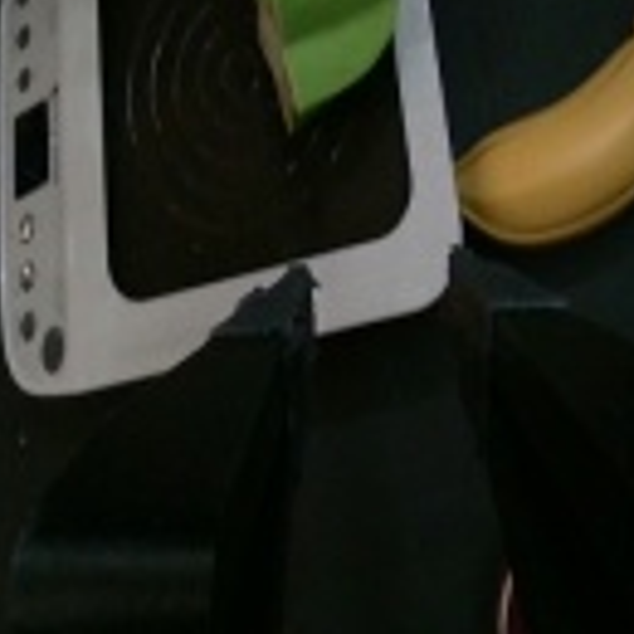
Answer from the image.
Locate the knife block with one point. I don't see a knife block.
In three-dimensional space, how far apart are the spot at (70, 285) and the stove at (65, 124) (centimetres)? About 4.8cm apart.
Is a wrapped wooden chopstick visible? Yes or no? No
